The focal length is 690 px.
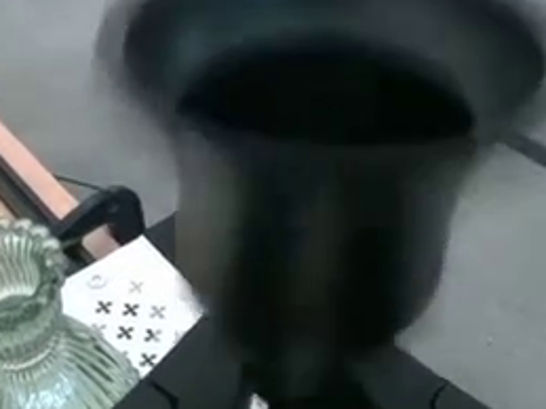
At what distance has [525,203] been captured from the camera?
1.754m

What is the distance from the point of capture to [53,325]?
0.193 m

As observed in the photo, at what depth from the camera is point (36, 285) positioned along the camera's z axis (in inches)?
7.17

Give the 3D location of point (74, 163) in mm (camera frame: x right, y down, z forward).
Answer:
(-528, -110, 1789)

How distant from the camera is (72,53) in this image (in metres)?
2.143

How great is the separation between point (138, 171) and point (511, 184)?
0.954m

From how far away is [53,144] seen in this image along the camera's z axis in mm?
1834

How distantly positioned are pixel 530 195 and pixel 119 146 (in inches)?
41.97

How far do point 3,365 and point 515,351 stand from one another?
140.7 centimetres

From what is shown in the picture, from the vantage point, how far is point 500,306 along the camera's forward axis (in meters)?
1.531

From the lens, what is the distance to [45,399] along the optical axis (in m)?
0.204

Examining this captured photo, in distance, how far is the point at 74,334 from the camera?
8.59 inches

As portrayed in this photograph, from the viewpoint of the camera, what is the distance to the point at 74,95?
199.0cm

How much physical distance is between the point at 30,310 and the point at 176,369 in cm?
11.3

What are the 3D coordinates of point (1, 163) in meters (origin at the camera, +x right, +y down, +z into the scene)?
(-0.221, -0.033, 0.541)

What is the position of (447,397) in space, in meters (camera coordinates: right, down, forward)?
(0.018, 0.020, 0.072)
